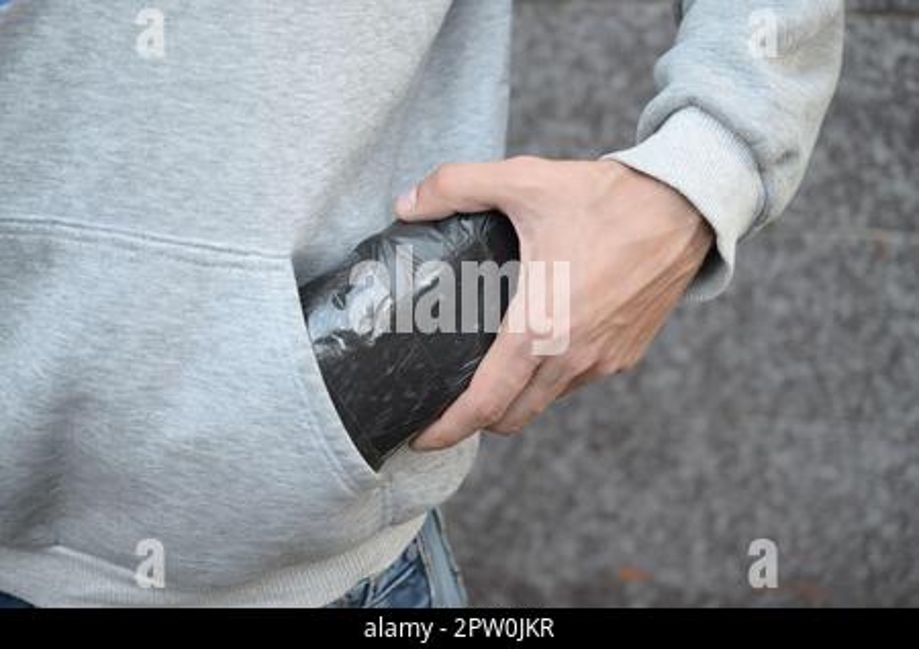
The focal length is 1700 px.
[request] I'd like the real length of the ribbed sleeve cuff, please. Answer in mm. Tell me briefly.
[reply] Maybe 83 millimeters.
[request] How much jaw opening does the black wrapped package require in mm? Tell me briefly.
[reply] Around 81 millimeters, I'd say.
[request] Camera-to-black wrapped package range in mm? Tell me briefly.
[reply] Maybe 786 millimeters.
